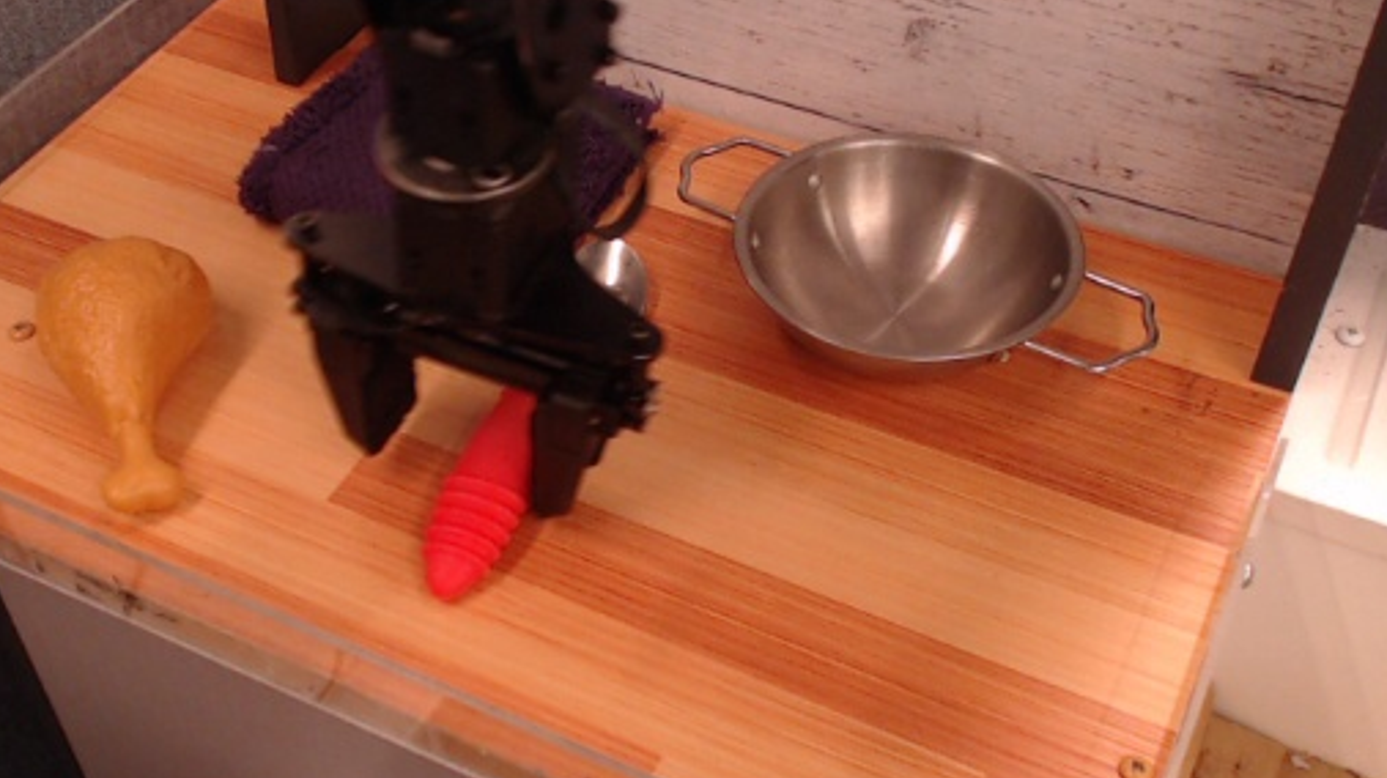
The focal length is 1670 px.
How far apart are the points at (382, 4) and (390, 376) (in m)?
0.123
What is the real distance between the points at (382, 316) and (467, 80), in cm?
9.6
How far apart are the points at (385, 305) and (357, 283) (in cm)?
1.0
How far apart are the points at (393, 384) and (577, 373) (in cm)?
7.0
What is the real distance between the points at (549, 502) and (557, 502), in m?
0.003
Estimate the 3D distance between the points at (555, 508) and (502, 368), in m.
0.043
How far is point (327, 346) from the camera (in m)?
0.432
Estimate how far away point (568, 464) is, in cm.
42.3
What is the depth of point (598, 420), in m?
0.422
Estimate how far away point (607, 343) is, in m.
0.401
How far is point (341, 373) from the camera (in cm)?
43.8
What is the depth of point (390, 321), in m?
0.430
